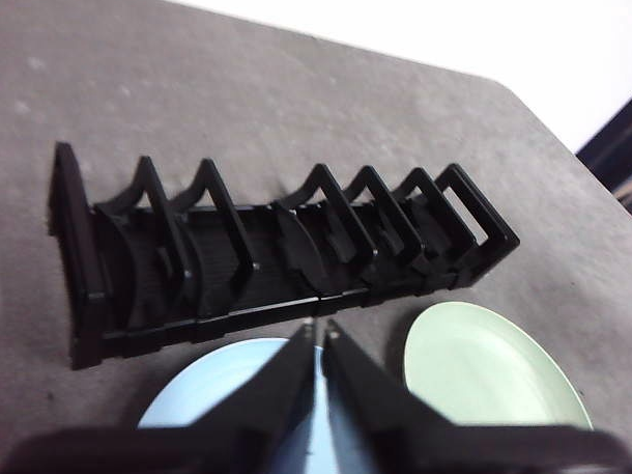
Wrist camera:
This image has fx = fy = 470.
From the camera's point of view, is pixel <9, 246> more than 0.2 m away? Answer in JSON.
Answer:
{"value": true}
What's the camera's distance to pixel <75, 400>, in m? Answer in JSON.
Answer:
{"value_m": 0.278}
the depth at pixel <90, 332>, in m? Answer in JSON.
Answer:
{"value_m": 0.269}
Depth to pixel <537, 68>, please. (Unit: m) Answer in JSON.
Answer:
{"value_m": 1.130}
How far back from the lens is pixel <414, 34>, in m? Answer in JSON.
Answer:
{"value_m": 0.884}
